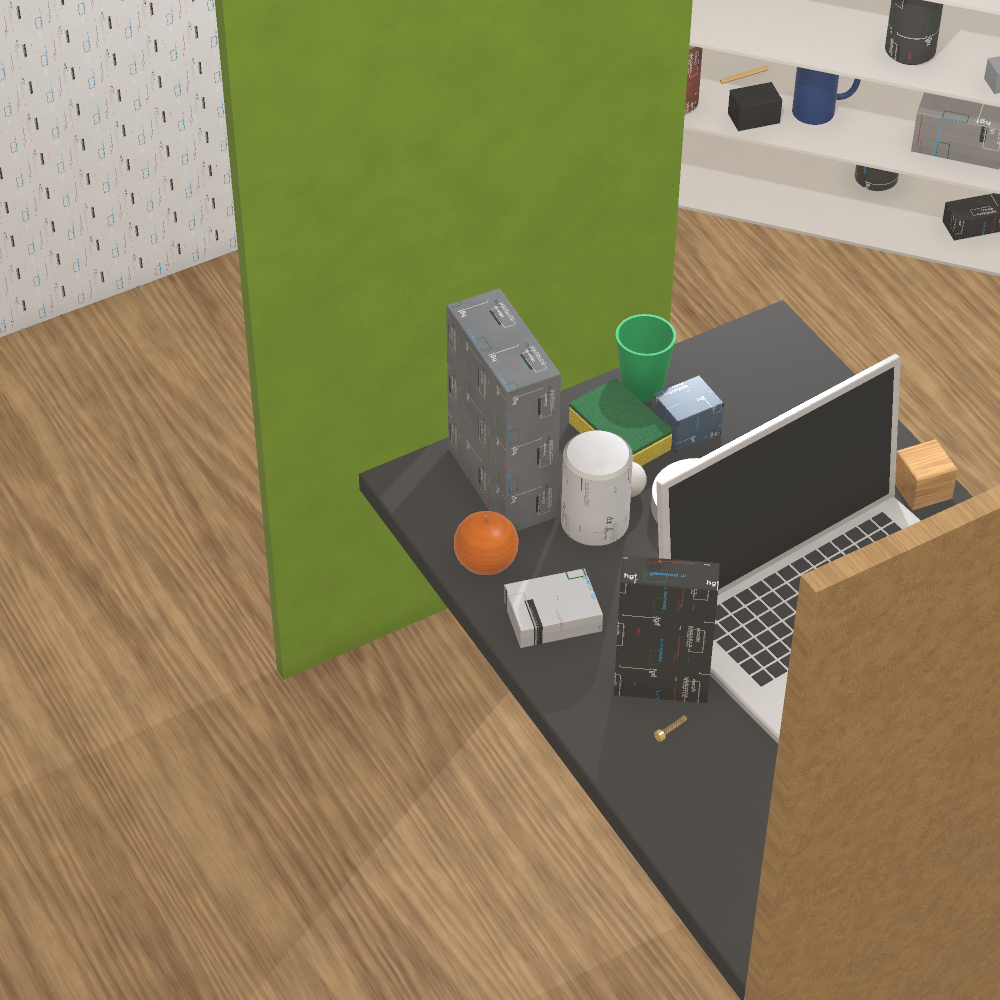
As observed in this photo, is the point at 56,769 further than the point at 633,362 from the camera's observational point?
Yes

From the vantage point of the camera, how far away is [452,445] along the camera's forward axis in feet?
9.48

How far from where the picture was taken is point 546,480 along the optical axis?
2784 mm

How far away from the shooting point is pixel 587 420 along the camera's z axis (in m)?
2.89

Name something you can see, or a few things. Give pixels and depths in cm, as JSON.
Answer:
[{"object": "bolt", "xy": [671, 727], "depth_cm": 262.9}, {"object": "cube", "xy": [925, 474], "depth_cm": 281.4}]

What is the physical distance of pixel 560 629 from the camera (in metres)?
2.70

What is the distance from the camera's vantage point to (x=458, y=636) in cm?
352.0

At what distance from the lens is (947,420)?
149.81 inches

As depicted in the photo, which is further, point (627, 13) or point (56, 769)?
point (56, 769)

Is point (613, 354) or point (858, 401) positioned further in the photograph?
point (613, 354)

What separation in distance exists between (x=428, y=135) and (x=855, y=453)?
24.15 inches

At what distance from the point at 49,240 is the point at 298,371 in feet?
2.93

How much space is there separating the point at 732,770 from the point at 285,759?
3.055ft

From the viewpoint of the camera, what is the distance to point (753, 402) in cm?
295.8

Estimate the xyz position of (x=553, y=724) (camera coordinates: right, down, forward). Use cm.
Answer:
(5.4, 22.8, 264.1)

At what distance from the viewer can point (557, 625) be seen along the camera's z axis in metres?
2.70

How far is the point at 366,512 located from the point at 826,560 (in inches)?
29.83

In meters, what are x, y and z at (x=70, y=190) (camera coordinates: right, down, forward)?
(-0.627, -0.452, 3.796)
